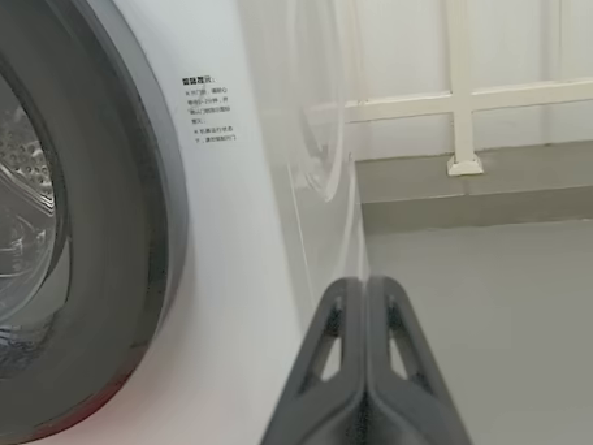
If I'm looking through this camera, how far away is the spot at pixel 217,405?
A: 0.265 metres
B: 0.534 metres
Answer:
B
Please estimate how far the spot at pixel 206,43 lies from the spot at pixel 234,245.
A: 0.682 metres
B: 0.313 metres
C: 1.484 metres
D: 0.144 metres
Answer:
D
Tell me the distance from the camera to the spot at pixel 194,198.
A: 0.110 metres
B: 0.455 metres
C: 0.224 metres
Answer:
B
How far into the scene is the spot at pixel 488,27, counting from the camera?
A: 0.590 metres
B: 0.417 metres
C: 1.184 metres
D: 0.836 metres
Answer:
C
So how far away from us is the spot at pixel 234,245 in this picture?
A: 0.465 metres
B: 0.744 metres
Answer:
A
